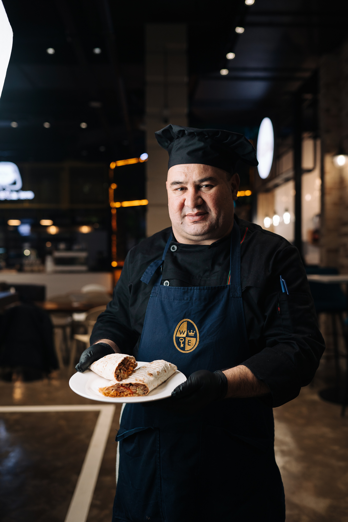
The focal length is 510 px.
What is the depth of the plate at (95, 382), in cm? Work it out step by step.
Edge pixels: (69, 379), (185, 380)
Physical size ~ 24.9 cm
Size in pixels = sqrt((185 - 69)**2 + (380 - 379)**2) = 116 px
Depth = focal length * physical size / size in pixels = 510 * 24.9 / 116 = 109.5 cm
